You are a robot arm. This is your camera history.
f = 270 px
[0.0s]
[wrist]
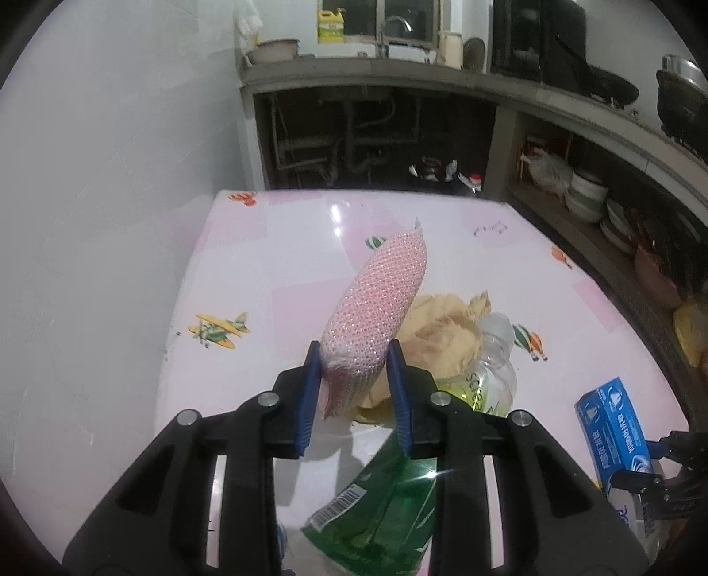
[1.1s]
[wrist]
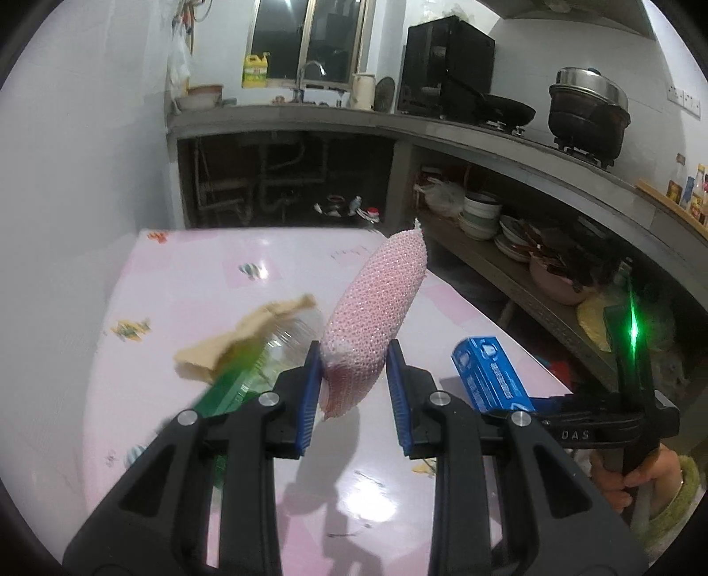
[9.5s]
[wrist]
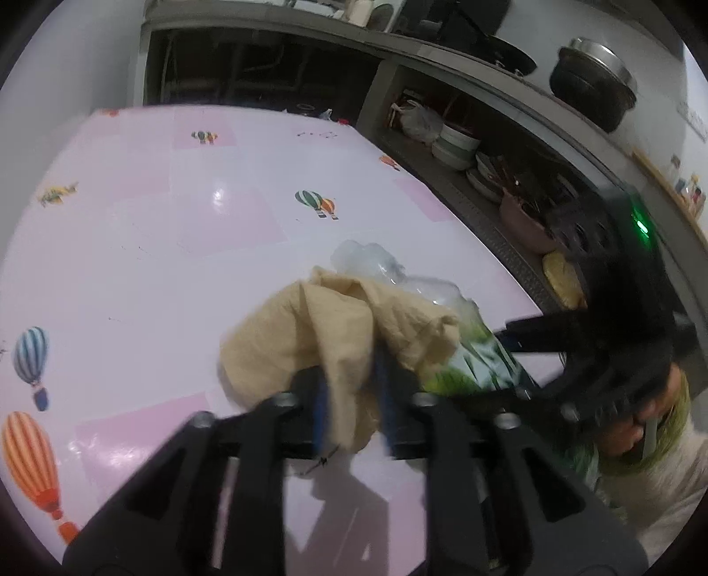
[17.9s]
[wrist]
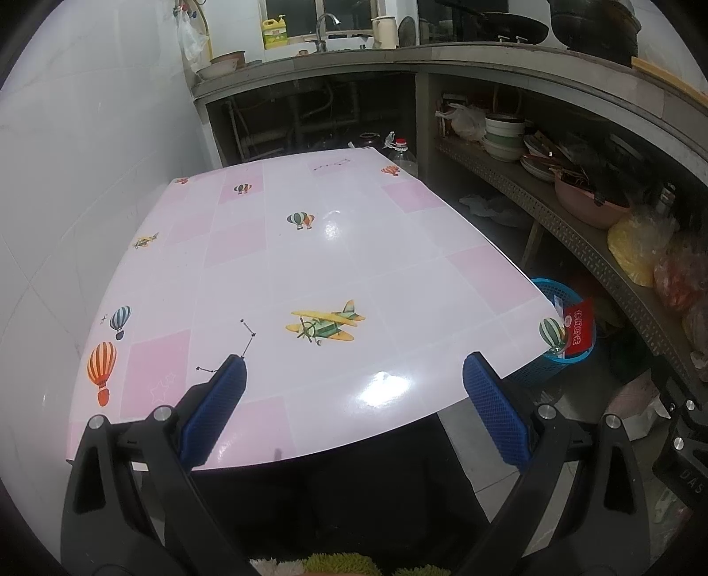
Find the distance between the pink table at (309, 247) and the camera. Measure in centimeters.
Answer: 33.6
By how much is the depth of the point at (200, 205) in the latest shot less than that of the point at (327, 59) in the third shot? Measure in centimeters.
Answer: 60.1
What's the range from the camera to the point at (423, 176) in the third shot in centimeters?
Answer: 91.3
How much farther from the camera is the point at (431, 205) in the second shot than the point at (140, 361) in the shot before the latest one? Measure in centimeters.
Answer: 102.2
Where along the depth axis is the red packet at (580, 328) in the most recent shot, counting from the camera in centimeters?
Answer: 48.4
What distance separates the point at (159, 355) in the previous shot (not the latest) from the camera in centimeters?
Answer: 12.8
